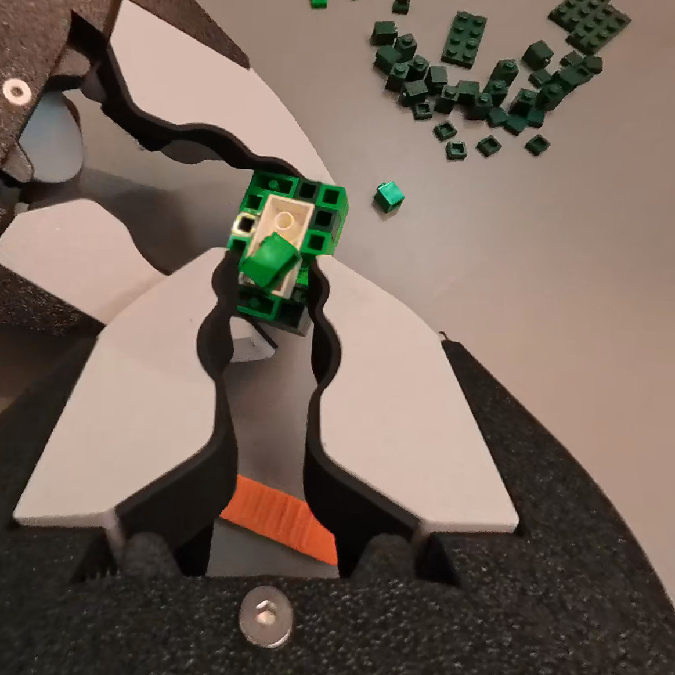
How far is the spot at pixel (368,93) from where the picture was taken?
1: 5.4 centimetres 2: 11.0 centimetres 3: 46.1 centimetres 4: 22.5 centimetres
4
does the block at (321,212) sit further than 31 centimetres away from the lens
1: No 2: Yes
1
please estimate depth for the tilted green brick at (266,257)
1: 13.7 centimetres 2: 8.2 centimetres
1
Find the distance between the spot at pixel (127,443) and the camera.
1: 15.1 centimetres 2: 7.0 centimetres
2
